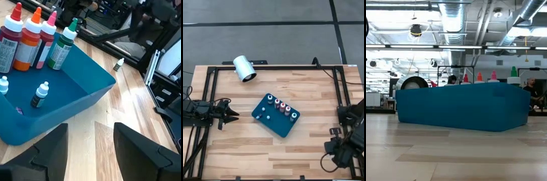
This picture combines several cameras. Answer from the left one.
I need to center on the tray at 40,118. Shift left or right?
Answer: Left.
Along the gripper's pointing direction, how far is the fingertip plane from the tray at 40,118?
Answer: 9.3 cm.
